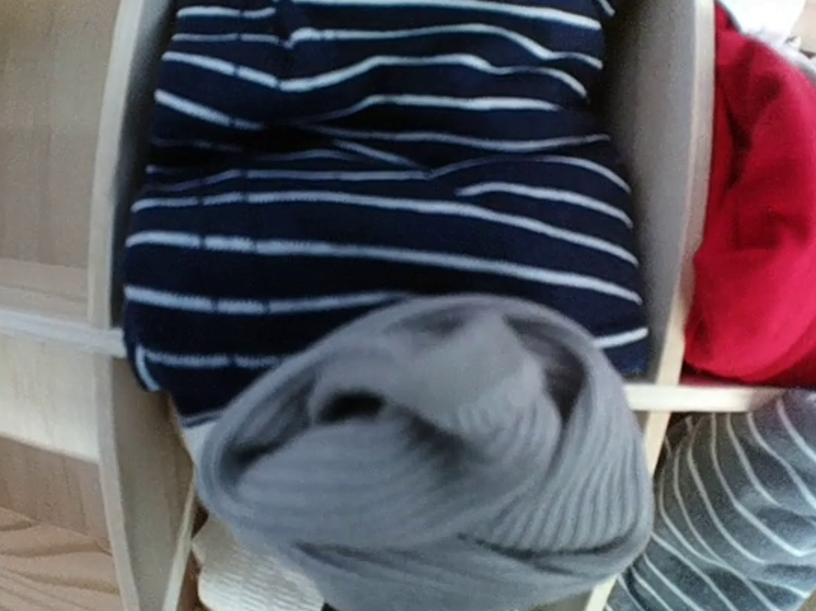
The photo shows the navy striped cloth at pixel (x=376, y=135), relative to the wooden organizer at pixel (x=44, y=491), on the right.
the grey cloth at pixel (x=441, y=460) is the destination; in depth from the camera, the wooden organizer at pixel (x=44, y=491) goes closer
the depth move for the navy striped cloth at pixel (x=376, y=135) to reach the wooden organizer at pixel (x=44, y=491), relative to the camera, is farther
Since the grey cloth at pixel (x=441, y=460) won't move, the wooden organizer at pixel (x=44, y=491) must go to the right in the image to meet it.
